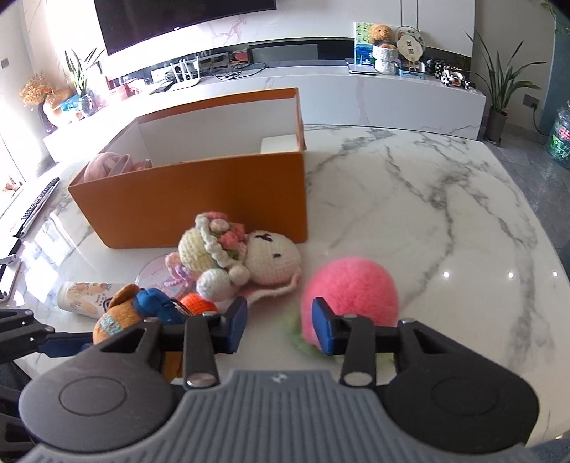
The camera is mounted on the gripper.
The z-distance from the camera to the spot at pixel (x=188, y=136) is 42.6 cm.
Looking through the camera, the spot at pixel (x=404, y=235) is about 30.1 cm away.
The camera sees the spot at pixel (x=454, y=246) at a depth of 28.0 cm.
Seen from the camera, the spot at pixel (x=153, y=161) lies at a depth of 46.6 cm.
